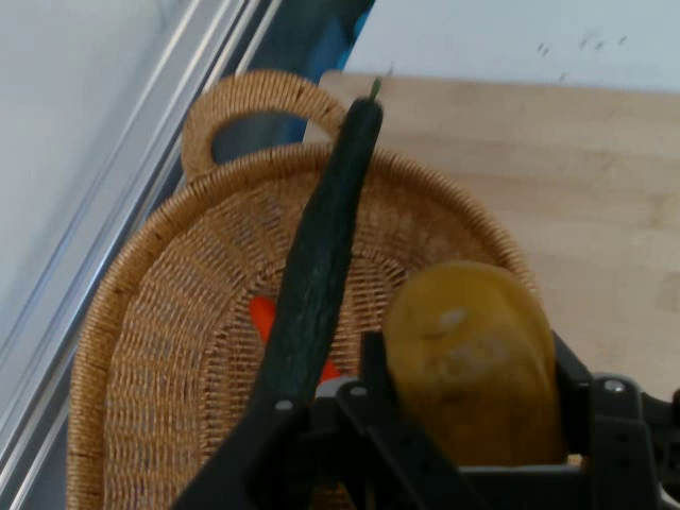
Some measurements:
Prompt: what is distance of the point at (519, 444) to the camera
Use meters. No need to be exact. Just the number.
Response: 0.14

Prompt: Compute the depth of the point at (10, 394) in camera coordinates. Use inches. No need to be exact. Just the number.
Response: 17

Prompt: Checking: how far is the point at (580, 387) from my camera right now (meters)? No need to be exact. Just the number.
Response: 0.14

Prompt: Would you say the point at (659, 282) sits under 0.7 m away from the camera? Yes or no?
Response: Yes.

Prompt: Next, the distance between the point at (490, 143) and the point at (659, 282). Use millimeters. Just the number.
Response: 140

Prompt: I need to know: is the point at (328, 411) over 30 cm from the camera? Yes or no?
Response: No.

